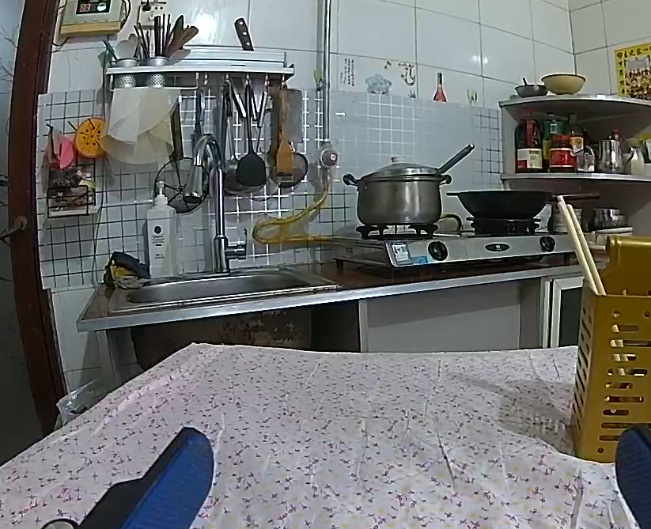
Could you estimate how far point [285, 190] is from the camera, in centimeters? The depth is 158.2 centimeters.
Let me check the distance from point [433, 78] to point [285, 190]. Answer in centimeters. Around 75.7 centimeters, point to point.
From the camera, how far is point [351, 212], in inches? 67.0 inches, roughly.
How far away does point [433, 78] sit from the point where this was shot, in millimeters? That's 1789 millimeters.
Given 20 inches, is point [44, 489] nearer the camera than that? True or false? true
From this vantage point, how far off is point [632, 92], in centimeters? 179.4 centimeters from the camera.
